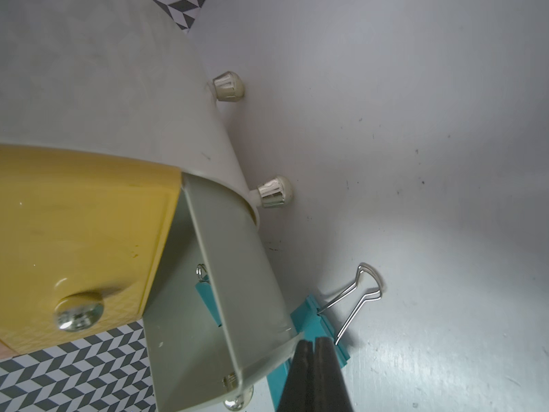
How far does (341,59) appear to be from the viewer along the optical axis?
0.148 m

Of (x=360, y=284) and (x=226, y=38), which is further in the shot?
(x=226, y=38)

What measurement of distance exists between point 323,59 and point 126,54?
0.116 meters

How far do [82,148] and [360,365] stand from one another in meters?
0.175

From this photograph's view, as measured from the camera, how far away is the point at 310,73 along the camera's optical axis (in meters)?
0.169

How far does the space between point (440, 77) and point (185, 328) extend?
270 mm

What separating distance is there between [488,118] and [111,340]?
746mm

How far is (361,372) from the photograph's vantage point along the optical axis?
0.462 feet

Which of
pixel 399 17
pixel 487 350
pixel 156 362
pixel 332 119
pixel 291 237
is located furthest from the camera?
pixel 156 362

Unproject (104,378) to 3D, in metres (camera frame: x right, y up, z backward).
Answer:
(-0.397, -0.378, -0.565)

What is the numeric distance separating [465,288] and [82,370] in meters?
0.744

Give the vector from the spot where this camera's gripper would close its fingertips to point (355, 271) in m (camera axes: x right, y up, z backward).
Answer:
(0.039, 0.015, -0.050)

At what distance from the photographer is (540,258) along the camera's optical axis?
78 mm

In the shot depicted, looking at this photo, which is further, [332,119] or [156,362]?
[156,362]

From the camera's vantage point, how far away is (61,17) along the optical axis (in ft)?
0.353

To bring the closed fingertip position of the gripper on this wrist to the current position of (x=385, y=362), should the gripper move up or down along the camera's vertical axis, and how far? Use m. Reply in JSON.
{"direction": "down", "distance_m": 0.032}

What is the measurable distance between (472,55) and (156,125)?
0.475 feet

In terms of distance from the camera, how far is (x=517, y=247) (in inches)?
3.27

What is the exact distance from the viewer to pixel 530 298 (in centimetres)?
8.0

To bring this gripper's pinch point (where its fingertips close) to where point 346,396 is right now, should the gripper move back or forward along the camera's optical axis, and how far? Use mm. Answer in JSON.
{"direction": "back", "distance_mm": 32}

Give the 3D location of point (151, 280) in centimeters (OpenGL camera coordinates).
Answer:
(-8.8, -5.0, -17.3)

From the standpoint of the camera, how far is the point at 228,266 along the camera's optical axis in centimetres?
10.7

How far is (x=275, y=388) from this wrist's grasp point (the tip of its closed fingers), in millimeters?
146

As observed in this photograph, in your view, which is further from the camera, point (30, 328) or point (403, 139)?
point (30, 328)

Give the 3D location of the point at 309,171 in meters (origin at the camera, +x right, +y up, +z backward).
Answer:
(0.027, 0.023, -0.170)

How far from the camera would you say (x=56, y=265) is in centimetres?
11.6

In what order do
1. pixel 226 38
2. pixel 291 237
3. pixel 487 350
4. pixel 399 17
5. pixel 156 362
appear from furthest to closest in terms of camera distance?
pixel 226 38, pixel 156 362, pixel 291 237, pixel 399 17, pixel 487 350
